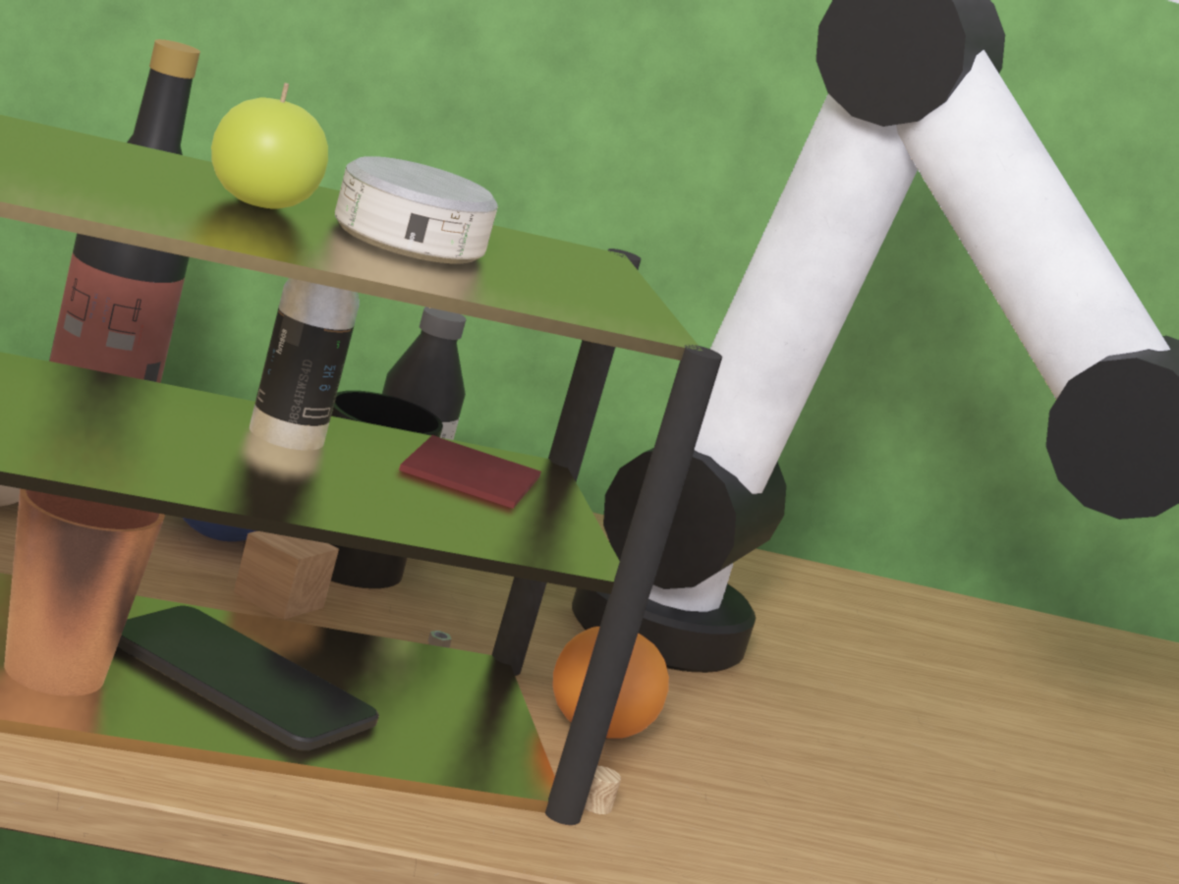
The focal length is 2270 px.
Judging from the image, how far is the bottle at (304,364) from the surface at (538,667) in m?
0.30 m.
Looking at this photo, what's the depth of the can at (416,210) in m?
1.20 m.
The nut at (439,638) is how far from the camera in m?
1.44 m.
